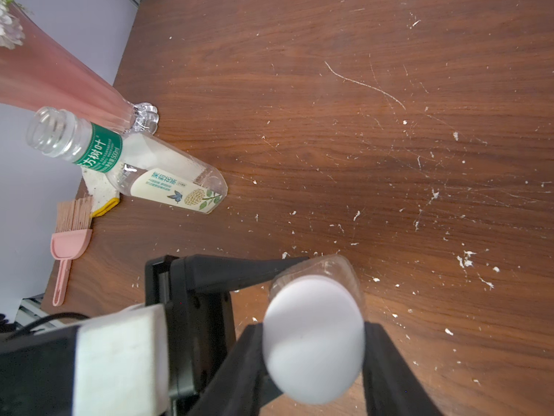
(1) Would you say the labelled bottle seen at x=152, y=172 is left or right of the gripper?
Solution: Left, that's it.
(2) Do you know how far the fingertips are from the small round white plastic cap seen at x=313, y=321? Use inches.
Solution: 0.5 in away.
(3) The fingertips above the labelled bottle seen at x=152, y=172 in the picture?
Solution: No.
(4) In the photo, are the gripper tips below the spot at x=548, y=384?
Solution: No.
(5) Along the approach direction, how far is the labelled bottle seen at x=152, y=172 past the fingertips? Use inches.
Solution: Looks like 7.7 in.
